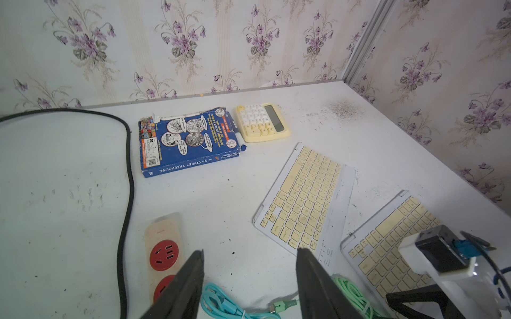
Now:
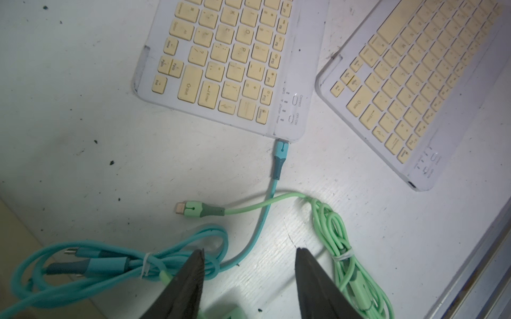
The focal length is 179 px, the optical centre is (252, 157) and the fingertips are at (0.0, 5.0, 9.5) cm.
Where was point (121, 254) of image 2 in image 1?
[232, 305]
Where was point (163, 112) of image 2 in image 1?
[262, 236]
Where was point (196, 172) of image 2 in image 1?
[271, 273]
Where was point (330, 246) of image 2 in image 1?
out of view
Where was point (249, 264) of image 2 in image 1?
out of view
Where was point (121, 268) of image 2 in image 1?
[233, 311]
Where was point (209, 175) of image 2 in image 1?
[277, 278]
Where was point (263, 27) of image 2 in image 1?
[314, 210]
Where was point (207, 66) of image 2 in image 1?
[286, 221]
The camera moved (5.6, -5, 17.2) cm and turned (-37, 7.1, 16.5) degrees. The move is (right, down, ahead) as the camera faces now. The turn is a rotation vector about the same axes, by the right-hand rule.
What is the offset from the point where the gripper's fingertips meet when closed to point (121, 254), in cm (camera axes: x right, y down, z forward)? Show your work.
In image 1: (232, 305)
Lens distortion: small
With the camera's turn undone = (232, 305) rotated by (37, -7.1, -16.5) degrees = (235, 169)
Shift in x = 235 - 121 = 114 px
Pixels from centre = 235 - 252 = -17 px
Depth = (focal length * move right - pixels from centre * move ahead) / shift = (179 * 5.6 - (-17) * 17.2) / 114 = (1002.4 - (-292.4)) / 114 = 1294.8 / 114 = 11.4 cm
Right of the camera: about -8.4 cm
Down from the camera: about 5.9 cm
From the fingertips = (right, down, depth) - fingertips = (-8.4, 5.9, 11.4) - (0.0, 5.0, 9.5) = (-8.4, 0.9, 1.9) cm
Is that point where the fingertips would close? no
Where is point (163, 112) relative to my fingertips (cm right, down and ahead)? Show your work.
In image 1: (262, 236)
Lens distortion: small
With the camera's turn undone = (262, 236) rotated by (37, -7.1, -16.5) degrees = (244, 114)
Shift in x = 244 - 163 = 81 px
Pixels from centre = 244 - 252 = -8 px
Depth = (focal length * move right - pixels from centre * move ahead) / shift = (179 * 5.6 - (-8) * 17.2) / 81 = (1002.4 - (-137.6)) / 81 = 1140 / 81 = 14.1 cm
Right of the camera: about -7.0 cm
Down from the camera: about -3.3 cm
From the fingertips = (right, down, depth) - fingertips = (-7.0, -3.3, 14.1) - (0.0, 5.0, 9.5) = (-7.0, -8.3, 4.6) cm
Is that point where the fingertips would close? no
